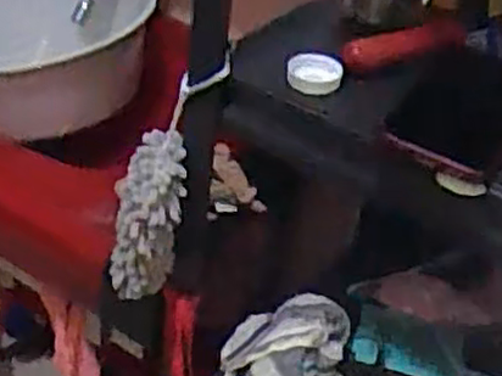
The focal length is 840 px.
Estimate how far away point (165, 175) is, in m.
0.65
